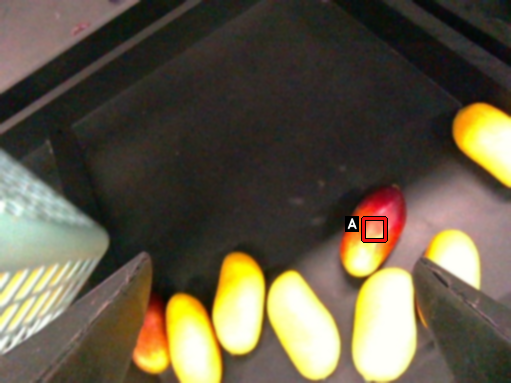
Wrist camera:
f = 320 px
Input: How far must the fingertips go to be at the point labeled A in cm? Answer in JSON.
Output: {"estimate_cm": 29.5}
